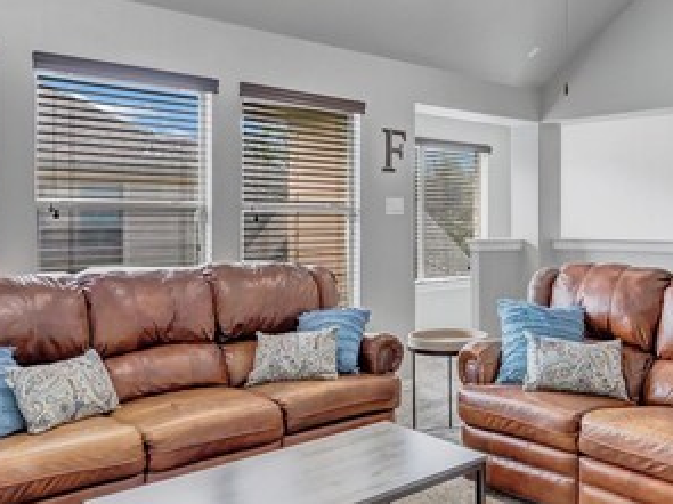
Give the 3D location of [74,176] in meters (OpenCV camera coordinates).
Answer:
(-1.40, -0.43, 4.16)

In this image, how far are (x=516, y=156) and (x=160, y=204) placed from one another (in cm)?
371

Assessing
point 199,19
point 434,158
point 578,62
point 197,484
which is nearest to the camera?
point 197,484

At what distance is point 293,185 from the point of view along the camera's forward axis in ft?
16.5

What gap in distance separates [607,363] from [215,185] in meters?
2.58

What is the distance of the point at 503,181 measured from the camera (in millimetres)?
7904

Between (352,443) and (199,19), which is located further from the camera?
(199,19)

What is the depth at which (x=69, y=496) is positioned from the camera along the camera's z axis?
2.92 metres

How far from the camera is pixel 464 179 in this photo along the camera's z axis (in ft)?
25.3

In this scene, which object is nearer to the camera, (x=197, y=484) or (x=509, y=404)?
(x=197, y=484)

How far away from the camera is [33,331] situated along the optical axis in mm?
3447

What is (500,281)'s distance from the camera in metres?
6.55

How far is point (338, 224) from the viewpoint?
17.4ft

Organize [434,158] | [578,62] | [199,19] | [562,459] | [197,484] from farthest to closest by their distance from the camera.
[434,158]
[578,62]
[199,19]
[562,459]
[197,484]

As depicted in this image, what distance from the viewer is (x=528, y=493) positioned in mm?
3241

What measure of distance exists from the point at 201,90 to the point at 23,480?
2466 mm

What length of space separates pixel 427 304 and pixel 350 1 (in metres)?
3.55

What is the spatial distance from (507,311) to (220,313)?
5.04 ft

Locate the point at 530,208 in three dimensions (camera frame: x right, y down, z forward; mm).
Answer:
(1862, -414, 6658)

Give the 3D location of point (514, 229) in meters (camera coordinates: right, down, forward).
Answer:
(1.76, -0.23, 6.90)

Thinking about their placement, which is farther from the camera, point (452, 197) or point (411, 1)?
point (452, 197)

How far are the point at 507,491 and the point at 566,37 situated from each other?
408 centimetres

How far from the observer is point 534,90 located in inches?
254
